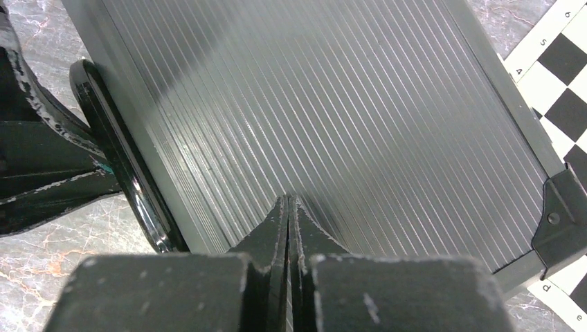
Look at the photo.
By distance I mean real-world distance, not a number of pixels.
What is the direct line distance between the spot at pixel 543,75 and the spot at pixel 529,273? No need to be exact.
207 mm
Judging by depth only, is the spot at pixel 529,252 nearer to the viewer than the spot at pixel 543,75?
yes
depth of the spot at pixel 268,146
No need to be exact.
155 mm
distance from the spot at pixel 529,252 to the spot at pixel 41,176? No need to be exact.
252 mm
